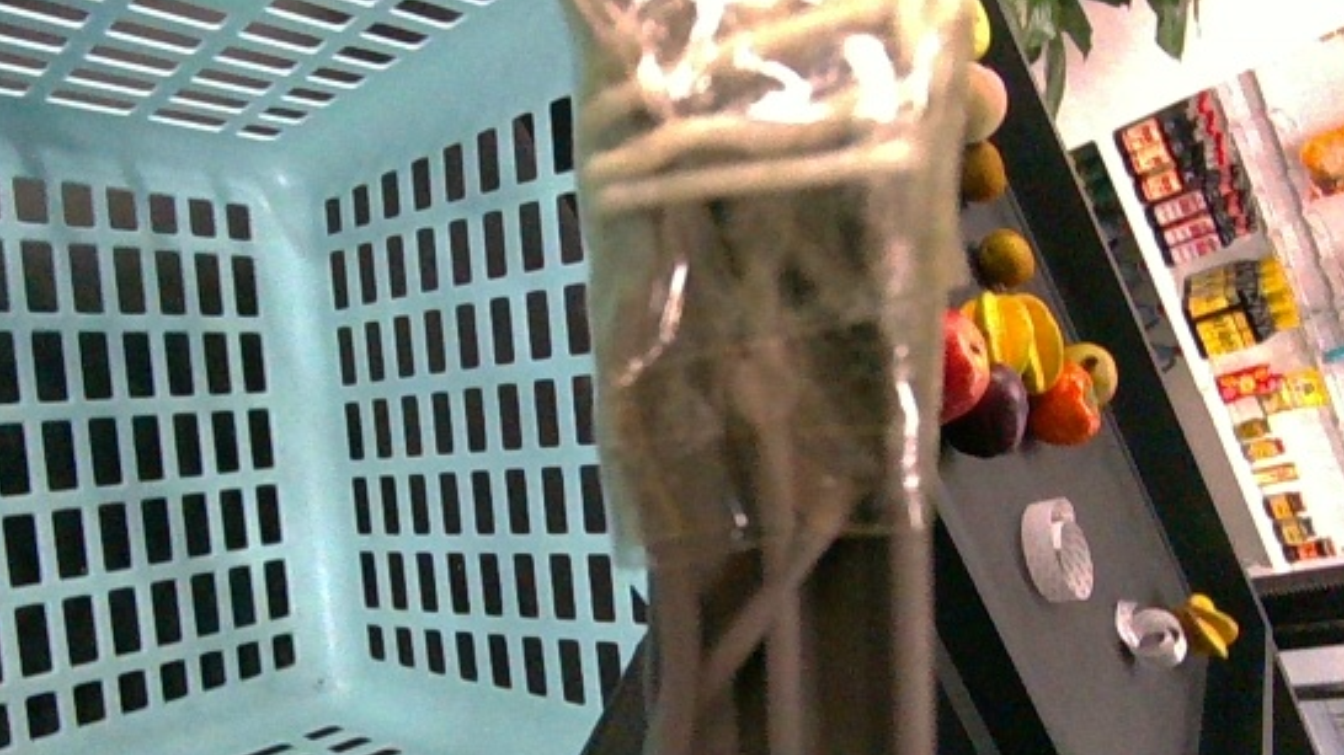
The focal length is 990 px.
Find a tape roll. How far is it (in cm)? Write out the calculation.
Position in the image: (1059, 564)
Edge pixels: (1044, 503), (1068, 601)
Size in the image = √((1068 - 1044)² + (601 - 503)²) = 101 px
Actual size ≈ 10.0 cm
Distance from the camera = focal length · actual size / size in the image = 990 · 10.0 / 101 = 98.0 cm
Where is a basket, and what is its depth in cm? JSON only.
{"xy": [227, 611], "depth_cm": 33.7}
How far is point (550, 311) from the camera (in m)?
0.295
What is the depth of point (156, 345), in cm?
32.8
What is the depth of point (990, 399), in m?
0.859
